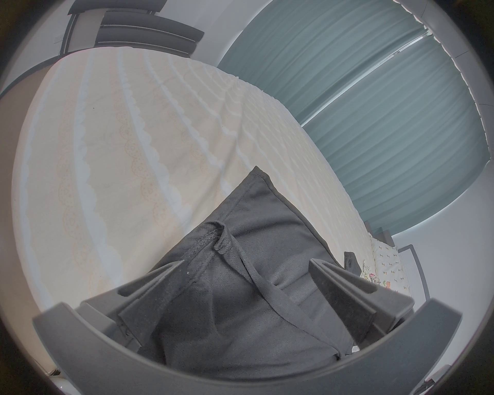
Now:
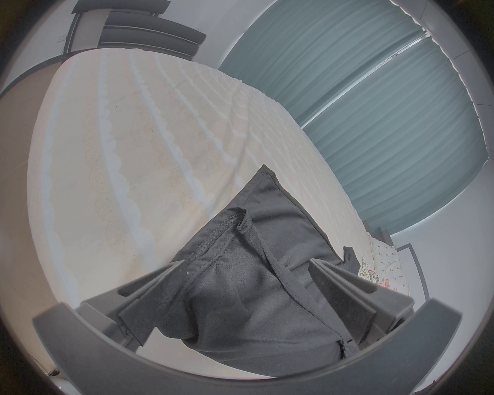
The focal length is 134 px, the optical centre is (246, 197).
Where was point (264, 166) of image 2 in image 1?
[256, 168]
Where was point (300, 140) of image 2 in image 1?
[300, 139]
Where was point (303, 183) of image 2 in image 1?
[302, 185]
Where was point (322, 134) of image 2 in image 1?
[323, 133]
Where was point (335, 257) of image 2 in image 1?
[335, 265]
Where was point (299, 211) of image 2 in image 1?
[296, 217]
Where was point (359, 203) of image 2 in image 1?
[360, 203]
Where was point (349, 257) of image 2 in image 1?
[350, 263]
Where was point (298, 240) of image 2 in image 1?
[294, 252]
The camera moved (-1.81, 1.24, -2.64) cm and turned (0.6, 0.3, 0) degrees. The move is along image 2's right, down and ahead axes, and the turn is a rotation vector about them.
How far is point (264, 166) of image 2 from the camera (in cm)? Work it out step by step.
Match in image 1: (256, 168)
Lens distortion: small
Corrected for the turn = (256, 168) rotated by (-0.6, -0.3, 0) degrees = (255, 169)
Disparity in x = 255 - 264 = -9 px, too small to triangulate
Depth by eye ≈ 24.7 cm
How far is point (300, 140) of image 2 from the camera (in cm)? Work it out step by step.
Match in image 1: (300, 139)
Lens distortion: too large to triangulate
Depth by eye ≈ 71.9 cm
